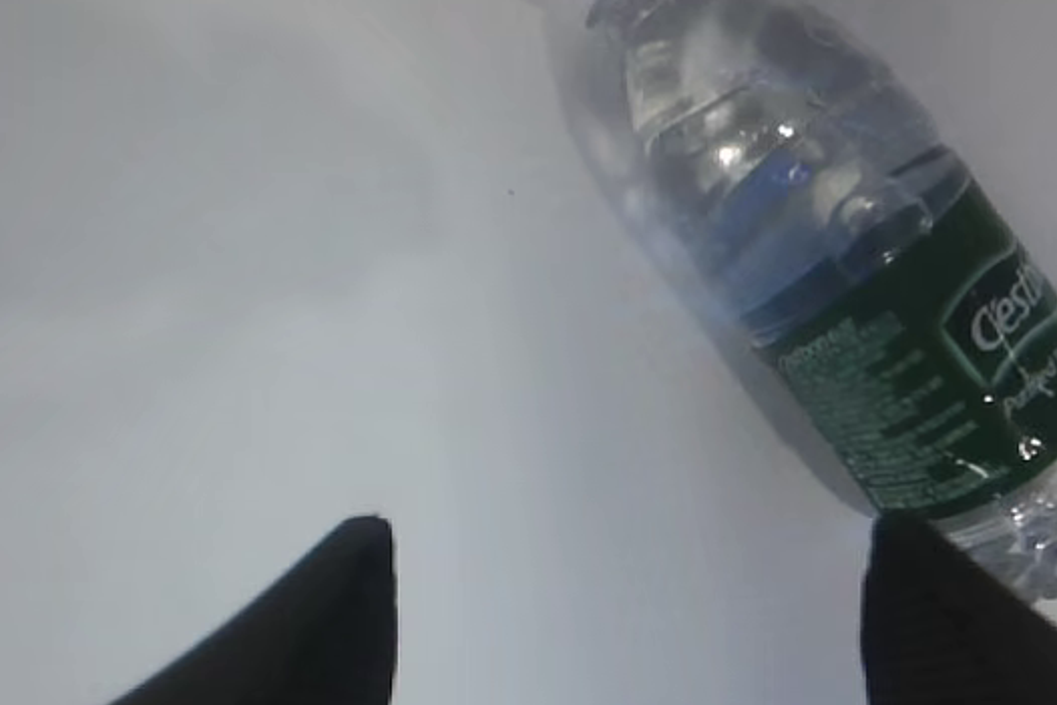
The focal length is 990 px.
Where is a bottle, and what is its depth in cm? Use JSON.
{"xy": [808, 187], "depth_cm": 20.2}
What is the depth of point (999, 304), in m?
0.202
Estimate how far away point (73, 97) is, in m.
0.236
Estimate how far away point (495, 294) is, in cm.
24.8
